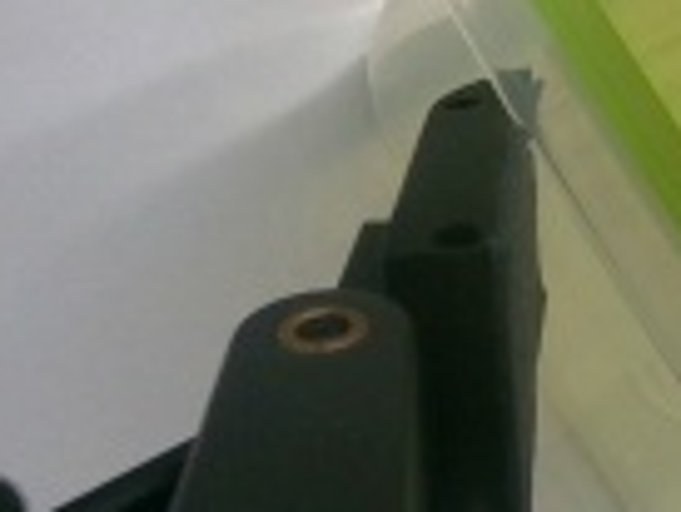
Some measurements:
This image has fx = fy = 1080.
**Question:** How far does the spot at pixel [77, 474] lie from the point of view of this shot?
**Answer:** 11.4 cm.

**Question:** How far does the spot at pixel [27, 216] lie from the point of view of this shot?
**Answer:** 12.2 cm.

**Question:** How far does the spot at pixel [171, 221] lie from the point of view of this shot?
**Answer:** 12.7 cm.

**Question:** How far does the spot at pixel [325, 260] lie from the point of view of this shot?
**Answer:** 13.2 cm.

**Question:** How far does the spot at pixel [121, 156] lie from the point of view of this shot?
**Answer:** 12.8 cm.

**Question:** How far does the spot at pixel [584, 395] lie from the point of view of this shot?
**Answer:** 13.2 cm.

